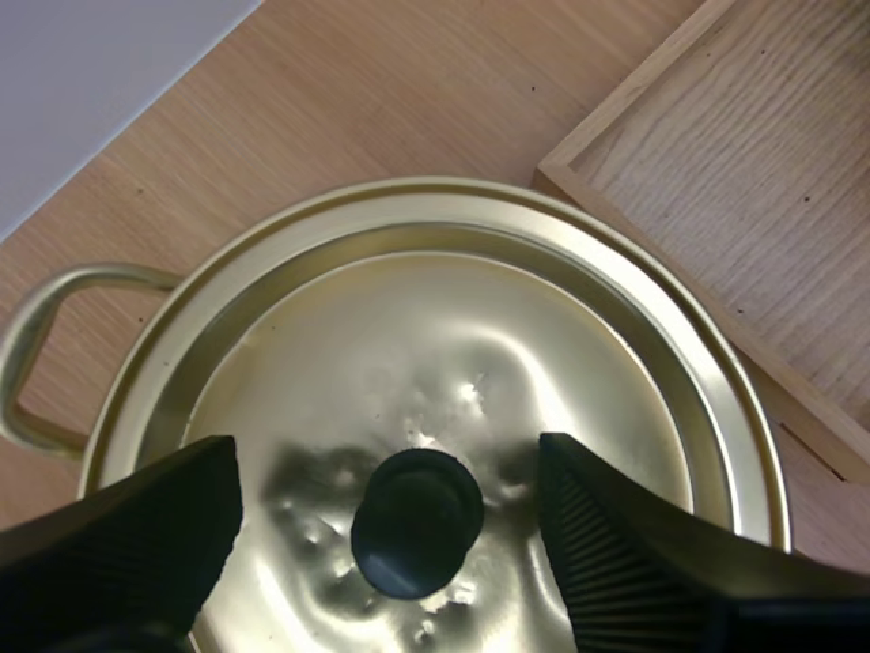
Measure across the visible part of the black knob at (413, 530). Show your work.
True size ≈ 3.4 cm
Edge pixels: (387, 594), (446, 453)
Size in pixels = sqrt((446 - 387)^2 + (594 - 453)^2) = 153 px
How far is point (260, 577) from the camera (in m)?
0.128
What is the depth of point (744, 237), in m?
0.198
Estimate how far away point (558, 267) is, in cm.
13.8
